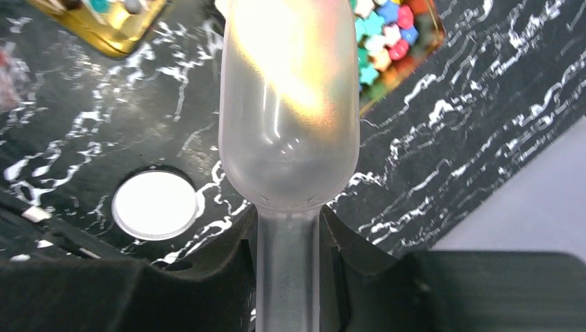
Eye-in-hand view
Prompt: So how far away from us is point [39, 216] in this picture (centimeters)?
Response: Approximately 30.6 centimeters.

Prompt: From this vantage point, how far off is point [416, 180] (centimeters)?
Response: 45.5 centimeters.

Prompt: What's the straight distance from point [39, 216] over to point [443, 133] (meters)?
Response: Close to 0.507 meters.

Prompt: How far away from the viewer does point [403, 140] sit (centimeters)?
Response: 41.4 centimeters from the camera.

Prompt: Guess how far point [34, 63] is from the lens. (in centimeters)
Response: It's roughly 24.6 centimeters from the lens.

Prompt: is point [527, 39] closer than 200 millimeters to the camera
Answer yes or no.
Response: No

